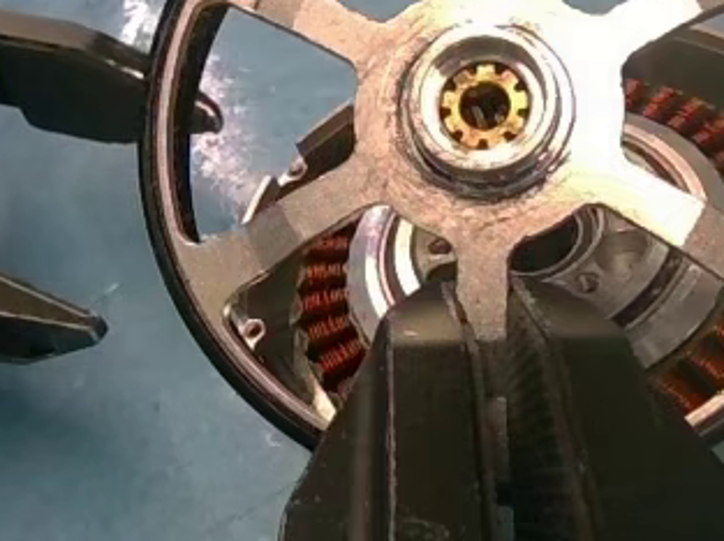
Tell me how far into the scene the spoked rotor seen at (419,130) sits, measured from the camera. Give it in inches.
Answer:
3.8
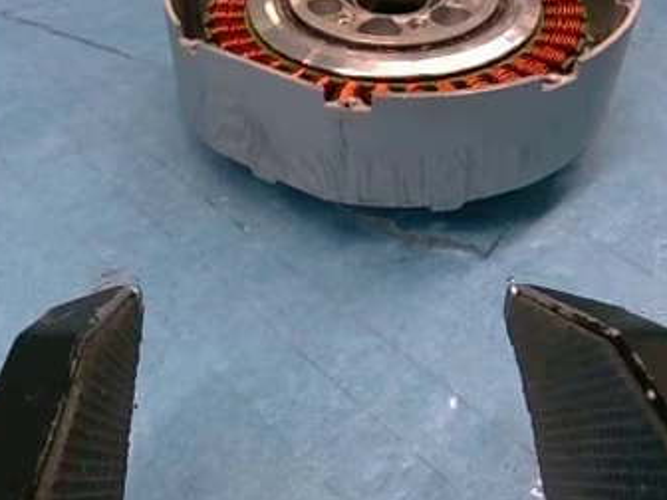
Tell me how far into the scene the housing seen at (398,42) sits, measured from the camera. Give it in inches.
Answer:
6.0
